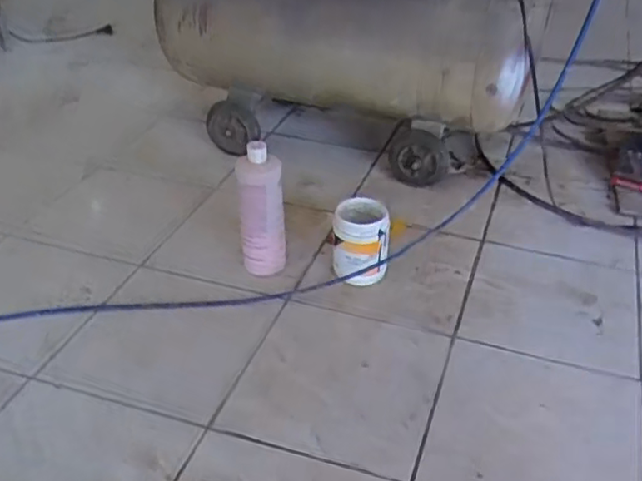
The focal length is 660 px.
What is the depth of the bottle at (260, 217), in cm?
122.1
